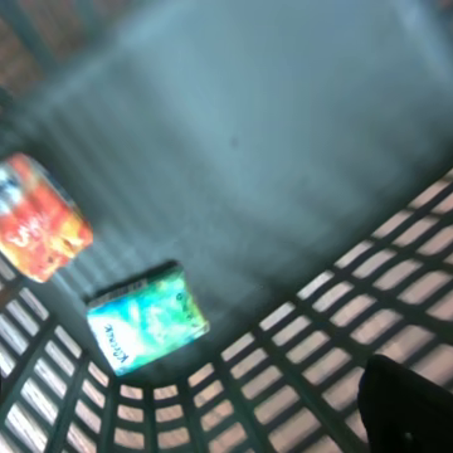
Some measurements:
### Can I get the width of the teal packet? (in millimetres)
72

